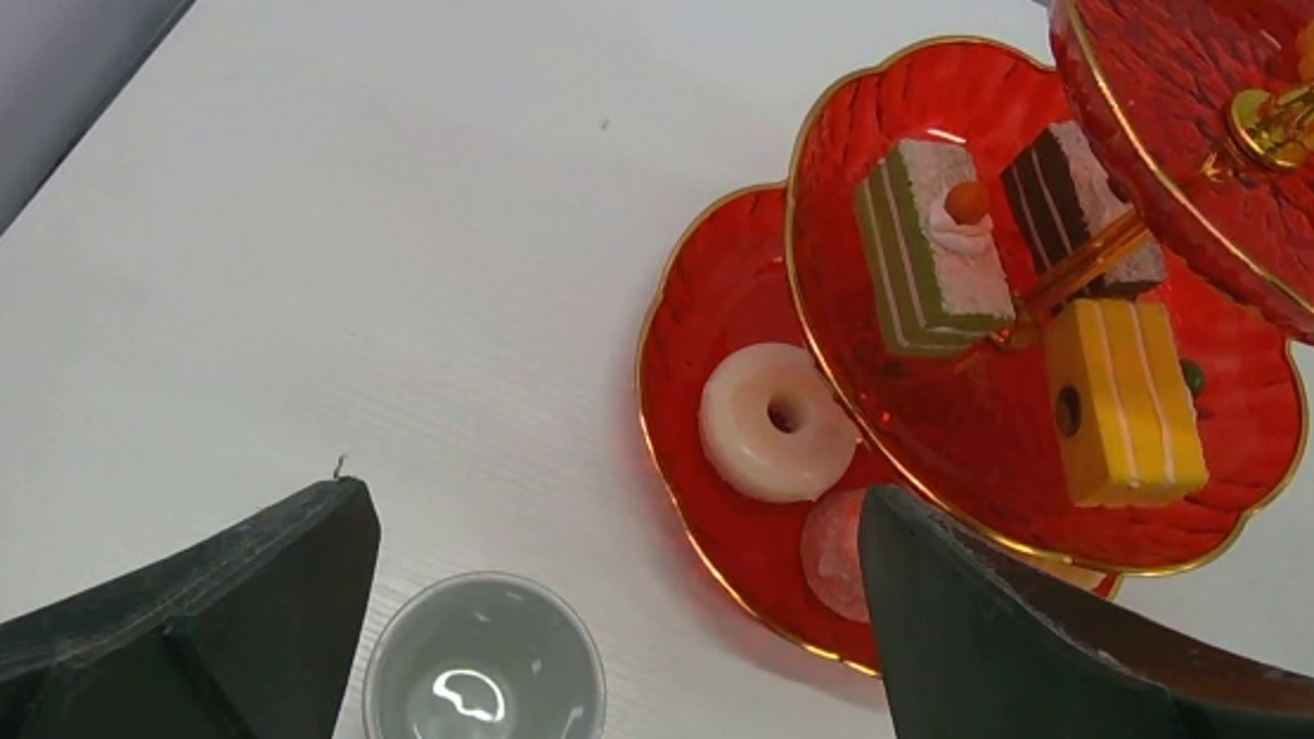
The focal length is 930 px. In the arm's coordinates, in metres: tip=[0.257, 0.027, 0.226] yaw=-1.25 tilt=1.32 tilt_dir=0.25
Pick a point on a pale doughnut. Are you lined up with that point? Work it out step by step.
Pale doughnut: at (780, 437)
Going straight down, the gripper lands at: (500, 646)
Offset right in the picture ~ 0.112 m
Offset up in the picture ~ 0.096 m
Picture right, in the arm's axes = (cos(yaw), sin(yaw)) = (cos(-1.25), sin(-1.25)) = (0.315, -0.949)
Picture up, in the arm's axes = (-sin(yaw), cos(yaw)) = (0.949, 0.315)
Move = offset right * picture right + offset up * picture up = 0.112 * (0.315, -0.949) + 0.096 * (0.949, 0.315) = (0.126, -0.076) m
Target = tip + move = (0.257, 0.027) + (0.126, -0.076) = (0.383, -0.049) m
Length of the move = sqrt(0.126**2 + (-0.076)**2) = 0.147 m
Lined up (within 0.02 m)? 0.147 >= 0.02, so no
